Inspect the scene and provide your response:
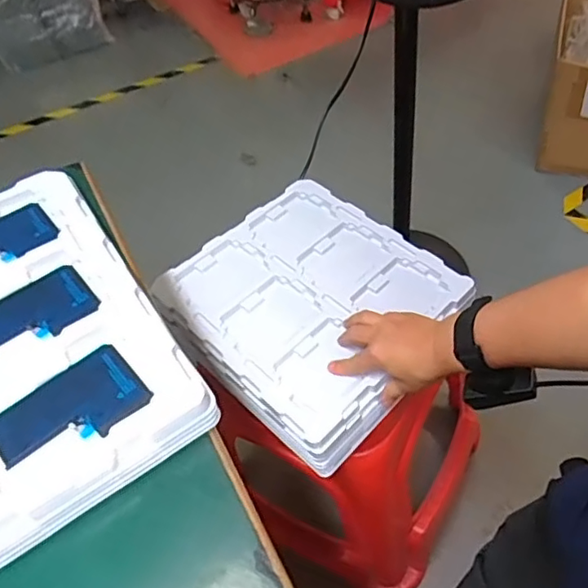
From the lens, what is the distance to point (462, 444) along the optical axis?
0.932 m

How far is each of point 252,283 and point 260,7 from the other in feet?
5.774

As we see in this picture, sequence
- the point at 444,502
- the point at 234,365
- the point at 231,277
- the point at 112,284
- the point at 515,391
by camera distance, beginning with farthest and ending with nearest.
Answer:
the point at 444,502, the point at 231,277, the point at 234,365, the point at 515,391, the point at 112,284

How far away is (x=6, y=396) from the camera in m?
0.426

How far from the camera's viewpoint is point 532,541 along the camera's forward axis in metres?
0.455

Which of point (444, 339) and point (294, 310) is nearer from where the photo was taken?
point (444, 339)

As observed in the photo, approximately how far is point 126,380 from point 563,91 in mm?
1269

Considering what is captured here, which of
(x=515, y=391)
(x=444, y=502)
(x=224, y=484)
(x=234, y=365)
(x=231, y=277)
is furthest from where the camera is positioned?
(x=444, y=502)

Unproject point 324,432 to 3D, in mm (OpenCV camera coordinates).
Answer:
(35, 141, 601)

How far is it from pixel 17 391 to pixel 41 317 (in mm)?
62

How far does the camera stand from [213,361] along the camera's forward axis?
69.1cm

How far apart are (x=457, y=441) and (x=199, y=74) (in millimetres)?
1648

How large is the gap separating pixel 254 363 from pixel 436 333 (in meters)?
0.213

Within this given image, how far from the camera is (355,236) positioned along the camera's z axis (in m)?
0.772

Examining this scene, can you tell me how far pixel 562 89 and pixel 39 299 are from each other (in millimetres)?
1256

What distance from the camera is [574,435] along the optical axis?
3.249ft

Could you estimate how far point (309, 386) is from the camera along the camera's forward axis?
0.641 m

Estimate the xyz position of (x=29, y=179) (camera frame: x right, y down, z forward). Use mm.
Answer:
(-238, -108, 560)

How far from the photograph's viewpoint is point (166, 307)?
73.6cm

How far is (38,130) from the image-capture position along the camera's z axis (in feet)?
6.639

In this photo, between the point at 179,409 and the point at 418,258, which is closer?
the point at 179,409

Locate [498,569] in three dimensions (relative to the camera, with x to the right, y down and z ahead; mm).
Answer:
(165, 219, 454)
